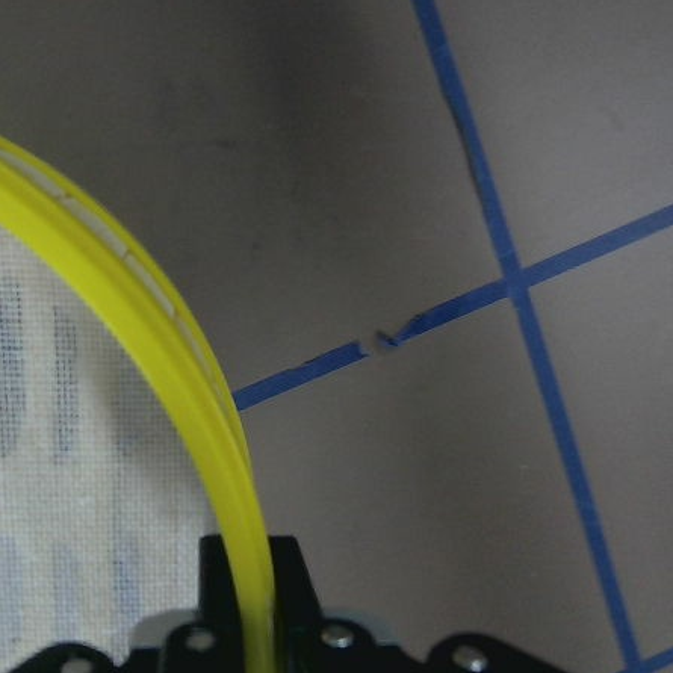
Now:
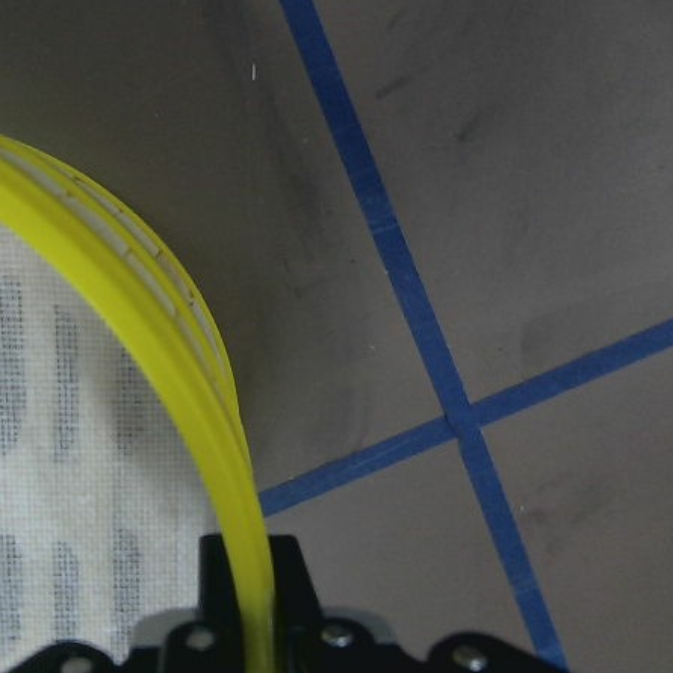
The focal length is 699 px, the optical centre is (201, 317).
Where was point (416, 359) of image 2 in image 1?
hidden
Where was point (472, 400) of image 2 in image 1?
hidden
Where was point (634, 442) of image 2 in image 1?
hidden
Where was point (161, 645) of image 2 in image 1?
on the gripper
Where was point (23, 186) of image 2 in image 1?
moved
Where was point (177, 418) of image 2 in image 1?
moved
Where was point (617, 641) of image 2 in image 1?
hidden
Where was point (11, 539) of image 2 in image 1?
moved
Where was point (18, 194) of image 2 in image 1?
moved
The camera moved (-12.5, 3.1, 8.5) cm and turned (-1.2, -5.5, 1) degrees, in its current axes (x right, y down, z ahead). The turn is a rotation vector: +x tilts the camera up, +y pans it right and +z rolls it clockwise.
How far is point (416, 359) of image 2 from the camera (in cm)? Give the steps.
In image 1: hidden, so can't triangulate
Estimated depth ~ 25.1 cm
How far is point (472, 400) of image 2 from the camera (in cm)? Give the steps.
In image 1: hidden, so can't triangulate
Estimated depth ~ 25.4 cm
